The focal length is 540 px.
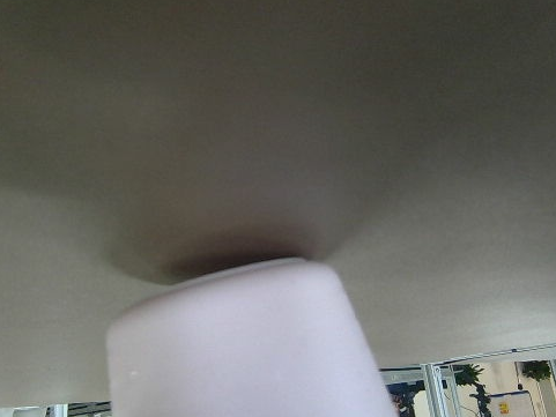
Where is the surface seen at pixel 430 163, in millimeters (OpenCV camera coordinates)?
(28, -8, 100)

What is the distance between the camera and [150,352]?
11.1 cm

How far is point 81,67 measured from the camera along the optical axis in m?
0.062

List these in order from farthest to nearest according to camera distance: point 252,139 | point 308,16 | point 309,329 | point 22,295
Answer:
point 22,295, point 309,329, point 252,139, point 308,16

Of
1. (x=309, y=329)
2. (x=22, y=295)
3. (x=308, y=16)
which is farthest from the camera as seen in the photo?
(x=22, y=295)

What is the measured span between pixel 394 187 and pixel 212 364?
5.1 cm

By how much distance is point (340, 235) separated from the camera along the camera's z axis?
134 mm

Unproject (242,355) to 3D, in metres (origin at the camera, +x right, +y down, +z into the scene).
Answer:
(-0.007, 0.029, 0.107)

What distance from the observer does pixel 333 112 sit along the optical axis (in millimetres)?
79

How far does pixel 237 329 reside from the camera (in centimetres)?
11.0

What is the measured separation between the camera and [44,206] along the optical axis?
9.6cm

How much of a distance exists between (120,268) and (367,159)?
76 millimetres

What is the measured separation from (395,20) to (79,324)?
17.8 centimetres

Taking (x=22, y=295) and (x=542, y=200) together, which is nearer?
(x=542, y=200)

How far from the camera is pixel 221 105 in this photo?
0.073 meters

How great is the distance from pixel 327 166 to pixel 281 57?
0.034 metres

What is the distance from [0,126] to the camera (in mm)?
71

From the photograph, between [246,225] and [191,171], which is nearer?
[191,171]

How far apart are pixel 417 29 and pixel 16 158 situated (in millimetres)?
59

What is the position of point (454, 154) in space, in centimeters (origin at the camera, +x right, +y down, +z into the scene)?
(3.1, -1.0, 9.7)

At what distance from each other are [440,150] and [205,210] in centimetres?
4.6

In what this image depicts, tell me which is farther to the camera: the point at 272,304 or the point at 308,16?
the point at 272,304

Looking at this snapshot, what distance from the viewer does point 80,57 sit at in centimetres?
6.0
